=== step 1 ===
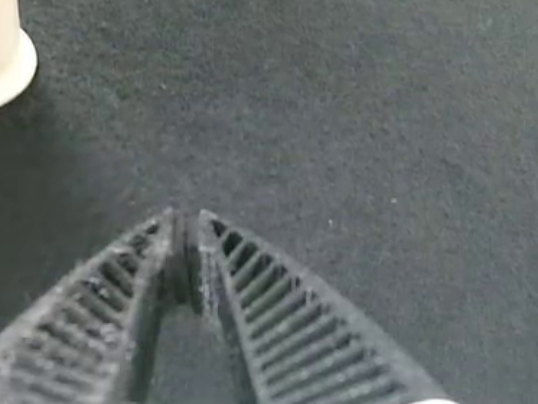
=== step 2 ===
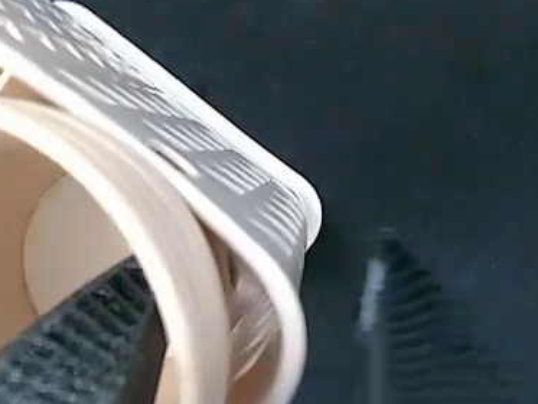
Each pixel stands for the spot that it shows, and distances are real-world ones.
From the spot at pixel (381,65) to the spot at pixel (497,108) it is four centimetres.
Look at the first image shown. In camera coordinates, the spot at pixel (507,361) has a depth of twenty centimetres.
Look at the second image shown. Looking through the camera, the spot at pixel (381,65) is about twenty-four centimetres away.
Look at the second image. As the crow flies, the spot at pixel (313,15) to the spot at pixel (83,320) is seventeen centimetres.
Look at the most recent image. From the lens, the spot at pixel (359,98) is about twenty-four centimetres away.
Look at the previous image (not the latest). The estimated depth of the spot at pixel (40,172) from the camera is nineteen centimetres.
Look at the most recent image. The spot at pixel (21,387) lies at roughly nine centimetres from the camera.
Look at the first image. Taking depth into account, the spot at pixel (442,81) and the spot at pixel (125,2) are twelve centimetres apart.
